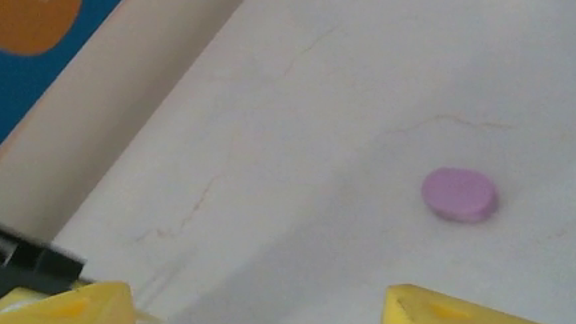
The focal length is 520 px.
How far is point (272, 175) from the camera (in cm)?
59.4
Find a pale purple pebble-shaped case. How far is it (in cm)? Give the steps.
Position in the image: (458, 194)
Endpoints: (421, 191), (498, 199)
Size in pixels = sqrt((498 - 421)**2 + (199 - 191)**2) = 77 px
True size ~ 6.1 cm
Distance = focal length * true size / size in pixels = 520 * 6.1 / 77 = 41.2 cm
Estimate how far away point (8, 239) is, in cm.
20.6
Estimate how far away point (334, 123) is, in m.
0.587
